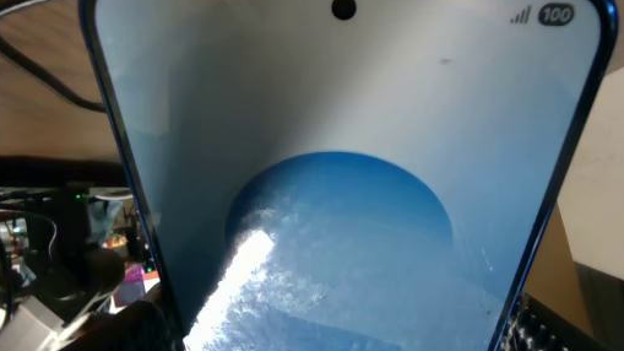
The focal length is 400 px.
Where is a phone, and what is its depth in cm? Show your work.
Pixel: (347, 102)
Opposite edges: (126, 172), (561, 182)
Size in pixels = √((561 - 126)² + (182 - 172)²) = 435 px
True size ≈ 8.1 cm
Depth = focal length · true size / size in pixels = 400 · 8.1 / 435 = 7.4 cm
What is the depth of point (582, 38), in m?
0.061
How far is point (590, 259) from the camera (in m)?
0.816
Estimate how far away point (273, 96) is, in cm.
6.8
